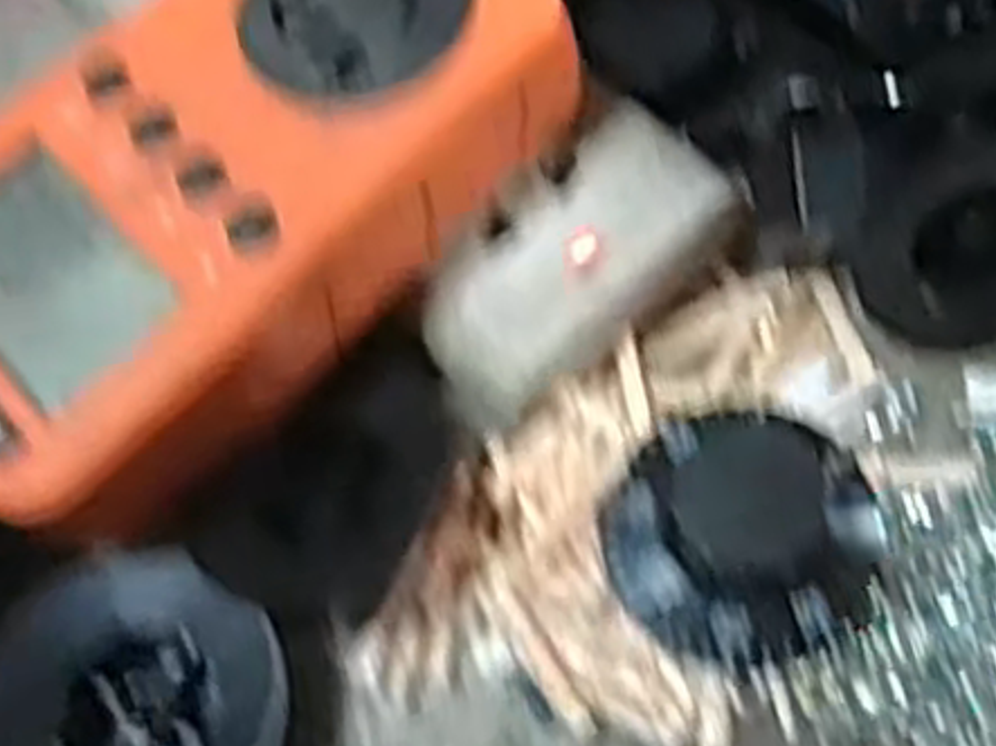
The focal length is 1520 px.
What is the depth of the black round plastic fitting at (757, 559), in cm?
26.4
